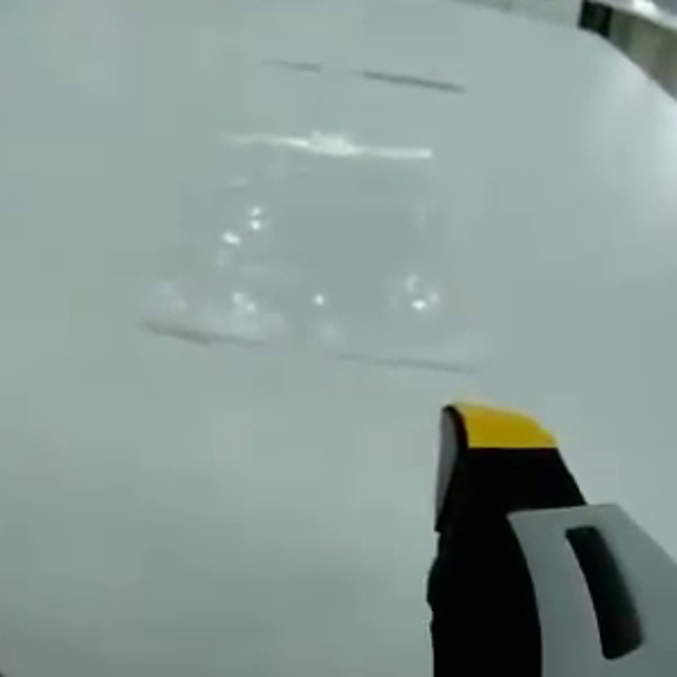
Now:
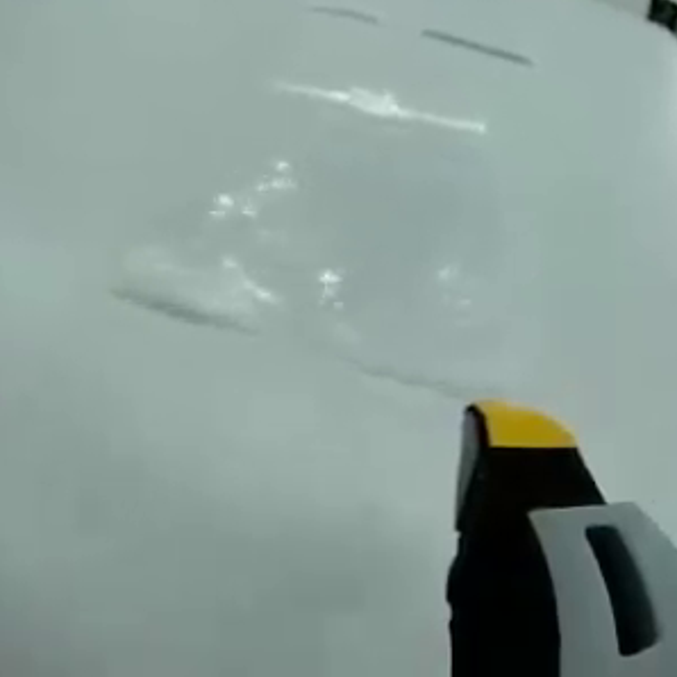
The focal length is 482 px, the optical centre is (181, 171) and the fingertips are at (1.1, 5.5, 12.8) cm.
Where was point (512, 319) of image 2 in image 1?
[472, 313]
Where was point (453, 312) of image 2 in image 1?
[421, 313]
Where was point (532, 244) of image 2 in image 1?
[482, 249]
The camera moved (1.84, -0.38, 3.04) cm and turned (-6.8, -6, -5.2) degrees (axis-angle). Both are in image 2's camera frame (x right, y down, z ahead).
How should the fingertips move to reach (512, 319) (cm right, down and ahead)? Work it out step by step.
In image 1: (472, 313)
Lens distortion: noticeable, but triangulation still works here
Corrected for the turn = (472, 313) rotated by (6.8, 6, 5.2) degrees = (522, 289)
Disparity in y = 289 - 319 = -30 px
Pixels from centre = 289 - 171 = 118 px
Depth = (focal length * move down - pixels from centre * move ahead) / disparity = (482 * (-0.38) - 118 * 3.04) / (-30) = (-183.16 - 358.72) / (-30) = -541.88 / (-30) = 18.1 cm
Right of the camera: about 15.7 cm
Down from the camera: about 7.0 cm
Offset = (right, down, depth) - fingertips = (15.7, 7.0, 18.1) - (1.1, 5.5, 12.8) = (14.6, 1.5, 5.3) cm
Between the fingers? no
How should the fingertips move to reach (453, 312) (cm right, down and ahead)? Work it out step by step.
In image 1: (421, 313)
Lens distortion: too large to triangulate
Depth by eye: about 18.1 cm
Right of the camera: about 12.0 cm
Down from the camera: about 6.2 cm
Offset = (right, down, depth) - fingertips = (12.0, 6.2, 18.1) - (1.1, 5.5, 12.8) = (10.9, 0.7, 5.3) cm
Between the fingers? no
